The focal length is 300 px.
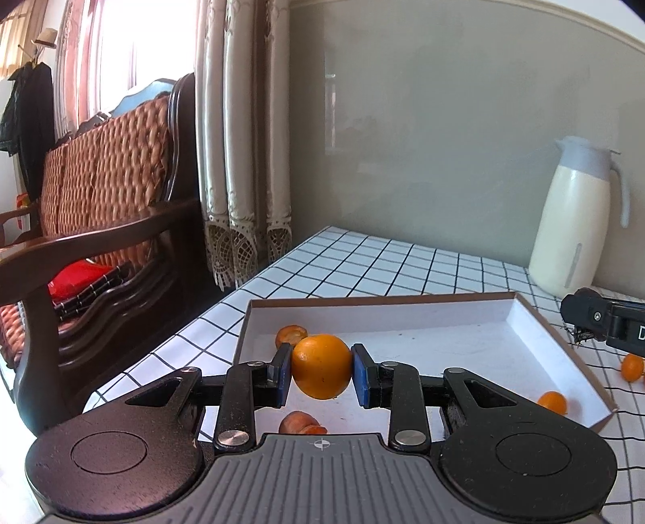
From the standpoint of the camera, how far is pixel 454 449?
5.3 centimetres

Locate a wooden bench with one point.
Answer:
(81, 226)

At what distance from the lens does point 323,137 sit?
587mm

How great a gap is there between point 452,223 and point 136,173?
0.771 metres

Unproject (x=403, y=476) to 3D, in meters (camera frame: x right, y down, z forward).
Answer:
(0.016, 0.039, 0.048)

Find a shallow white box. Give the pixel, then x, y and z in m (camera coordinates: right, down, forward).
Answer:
(444, 319), at (0.141, 0.047, 0.327)

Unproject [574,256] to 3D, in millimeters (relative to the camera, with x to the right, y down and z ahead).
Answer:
(395, -34, 348)

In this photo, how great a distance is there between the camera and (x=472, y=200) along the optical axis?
0.508 meters

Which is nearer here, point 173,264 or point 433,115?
point 433,115

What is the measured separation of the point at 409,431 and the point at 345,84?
0.629 meters

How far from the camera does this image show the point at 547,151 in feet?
1.311

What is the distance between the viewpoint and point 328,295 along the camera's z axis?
404mm

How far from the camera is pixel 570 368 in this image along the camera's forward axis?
21.9 centimetres

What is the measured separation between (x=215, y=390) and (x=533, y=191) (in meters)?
0.590

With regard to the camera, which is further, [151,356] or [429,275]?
[429,275]

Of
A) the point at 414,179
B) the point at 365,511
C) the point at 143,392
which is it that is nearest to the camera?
the point at 365,511

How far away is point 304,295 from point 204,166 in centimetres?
38.7

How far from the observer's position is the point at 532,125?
0.395m

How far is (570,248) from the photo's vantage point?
1.145 ft
